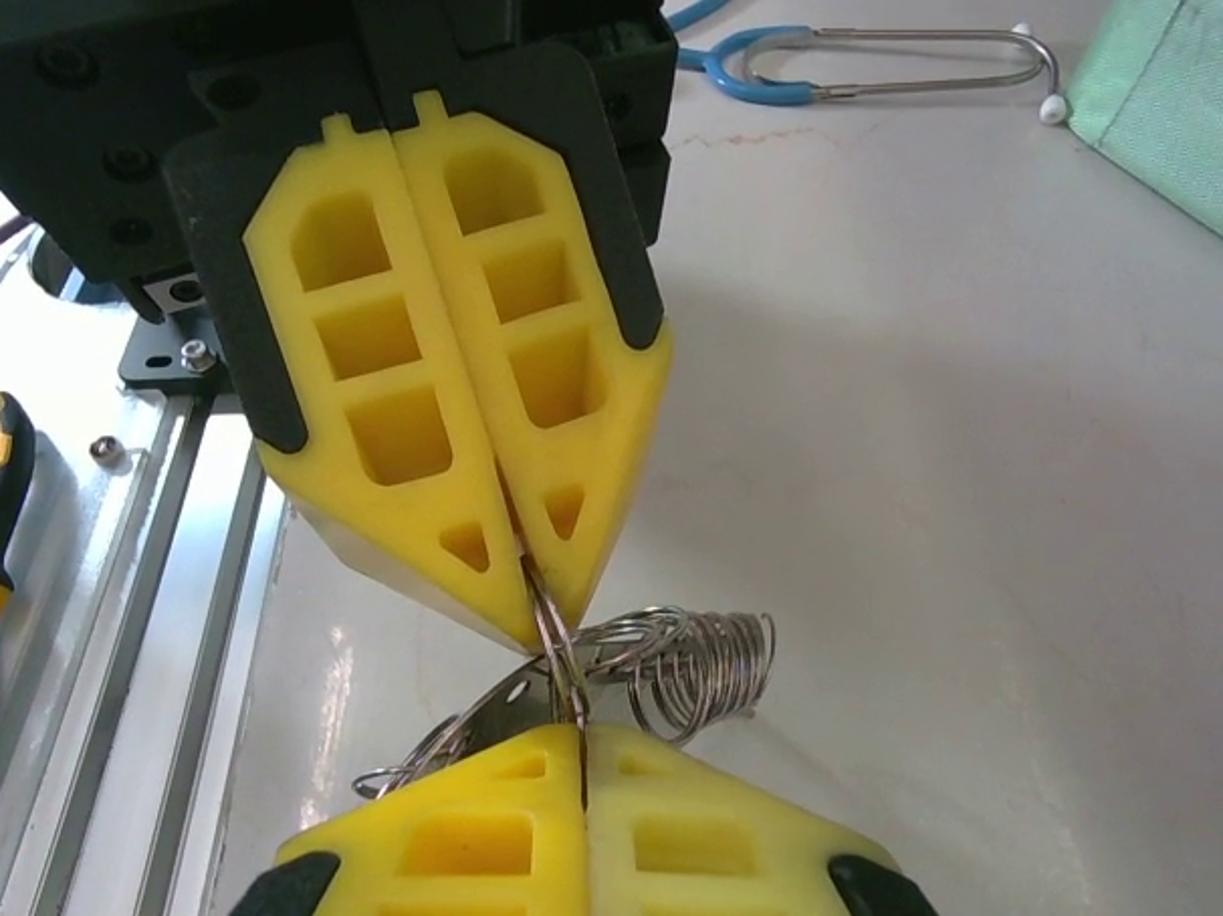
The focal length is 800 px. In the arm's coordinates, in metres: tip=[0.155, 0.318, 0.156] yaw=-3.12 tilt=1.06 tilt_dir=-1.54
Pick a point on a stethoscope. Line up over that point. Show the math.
Stethoscope: pixel (749, 85)
Going straight down, the gripper lands at: (589, 905)
Error right in the picture ≈ 0.086 m
Error up in the picture ≈ 0.384 m
Picture right, in the arm's axes = (cos(yaw), sin(yaw)) = (cos(-3.12), sin(-3.12)) = (-1.000, -0.022)
Picture up, in the arm's axes = (-sin(yaw), cos(yaw)) = (0.022, -1.000)
Move = error right × picture right + error up × picture up = 0.086 × (-1.000, -0.022) + 0.384 × (0.022, -1.000) = (-0.078, -0.386) m
Target = tip + move = (0.155, 0.318) + (-0.078, -0.386) = (0.077, -0.068) m
Length of the move = √((-0.078)² + (-0.386)²) = 0.394 m
Lined up already (within 0.02 m)? 0.394 ≥ 0.02, so no
